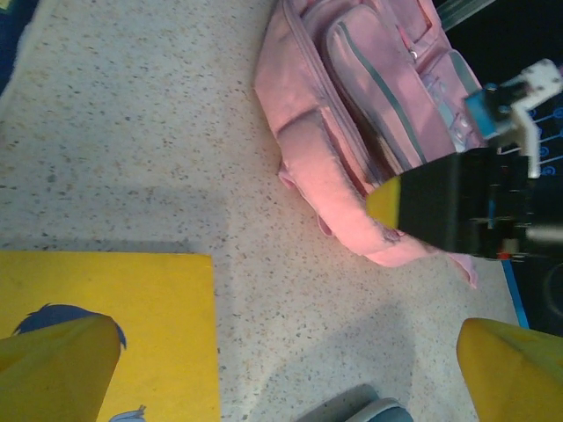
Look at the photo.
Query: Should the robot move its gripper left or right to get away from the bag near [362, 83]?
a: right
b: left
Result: b: left
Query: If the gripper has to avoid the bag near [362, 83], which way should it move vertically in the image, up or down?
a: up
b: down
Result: b: down
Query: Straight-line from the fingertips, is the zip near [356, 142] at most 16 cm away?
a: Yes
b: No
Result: b: No
